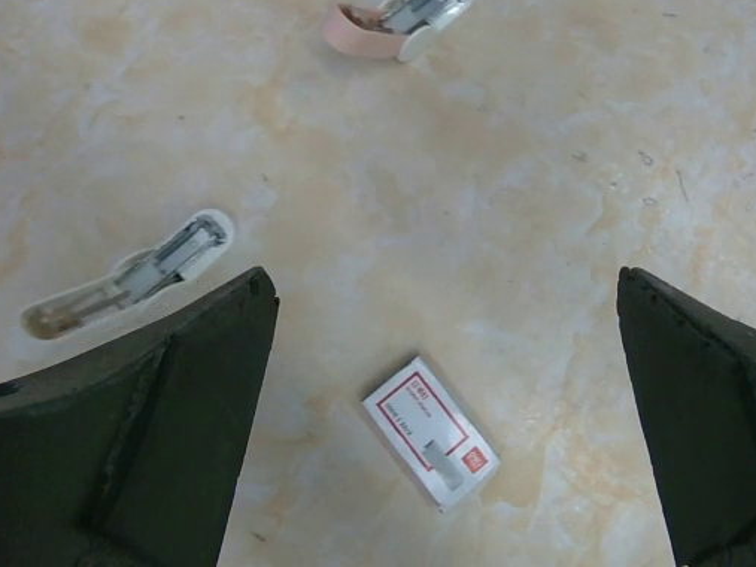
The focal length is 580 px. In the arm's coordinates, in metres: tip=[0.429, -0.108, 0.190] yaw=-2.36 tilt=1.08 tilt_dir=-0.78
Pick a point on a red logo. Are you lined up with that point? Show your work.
Red logo: at (473, 458)
Going straight down, the gripper lands at: (457, 310)
Error right in the image ≈ 0.008 m
Error up in the image ≈ -0.074 m
Image right, in the arm's axes = (cos(yaw), sin(yaw)) = (cos(-2.36), sin(-2.36)) = (-0.710, -0.704)
Image up, in the arm's axes = (-sin(yaw), cos(yaw)) = (0.704, -0.710)
Move = error right × image right + error up × image up = 0.008 × (-0.710, -0.704) + (-0.074) × (0.704, -0.710) = (-0.058, 0.047) m
Goal = tip + move = (0.429, -0.108) + (-0.058, 0.047) = (0.371, -0.061) m
Length of the move = √((-0.058)² + 0.047²) = 0.075 m
Lined up (within 0.02 m)? 0.075 ≥ 0.02, so no
